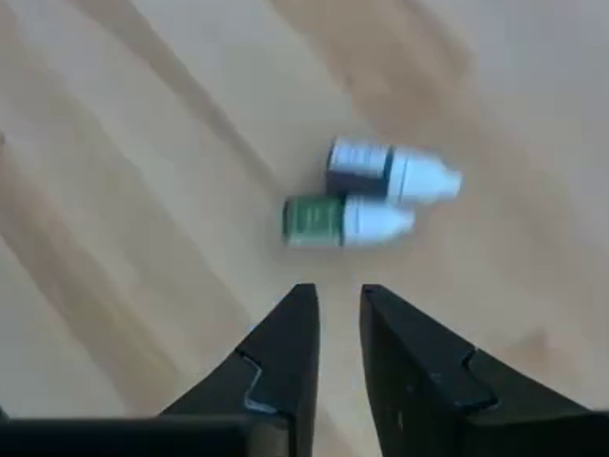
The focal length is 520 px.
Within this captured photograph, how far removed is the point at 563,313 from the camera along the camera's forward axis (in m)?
0.191

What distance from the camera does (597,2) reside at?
0.584 ft

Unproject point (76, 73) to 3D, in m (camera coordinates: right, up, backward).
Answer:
(-0.102, 0.070, -0.230)

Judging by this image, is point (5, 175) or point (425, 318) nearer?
point (425, 318)

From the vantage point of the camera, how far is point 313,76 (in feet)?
0.671

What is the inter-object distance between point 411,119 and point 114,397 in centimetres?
18.3

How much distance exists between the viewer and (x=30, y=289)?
0.247 m

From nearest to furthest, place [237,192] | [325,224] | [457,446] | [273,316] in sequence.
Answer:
[457,446]
[273,316]
[325,224]
[237,192]

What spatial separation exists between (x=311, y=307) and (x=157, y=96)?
6.29 inches

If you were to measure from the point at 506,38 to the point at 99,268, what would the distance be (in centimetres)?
19.6

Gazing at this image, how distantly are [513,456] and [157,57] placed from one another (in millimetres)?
211

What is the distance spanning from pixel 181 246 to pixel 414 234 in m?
0.100

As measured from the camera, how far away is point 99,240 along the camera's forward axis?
236 mm

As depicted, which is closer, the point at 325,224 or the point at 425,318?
the point at 425,318

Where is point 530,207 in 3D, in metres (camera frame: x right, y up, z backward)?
(0.083, 0.008, -0.190)

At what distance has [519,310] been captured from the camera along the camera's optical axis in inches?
7.68

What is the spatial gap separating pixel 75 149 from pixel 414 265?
159 mm

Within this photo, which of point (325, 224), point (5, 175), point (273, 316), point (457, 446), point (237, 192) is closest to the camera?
point (457, 446)

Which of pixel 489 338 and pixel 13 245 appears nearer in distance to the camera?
pixel 489 338

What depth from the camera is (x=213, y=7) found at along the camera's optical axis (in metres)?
0.211

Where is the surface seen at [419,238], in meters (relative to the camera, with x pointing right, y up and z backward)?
(0.045, -0.004, -0.201)

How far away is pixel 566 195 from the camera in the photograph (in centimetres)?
18.7

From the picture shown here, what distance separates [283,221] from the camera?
0.652ft
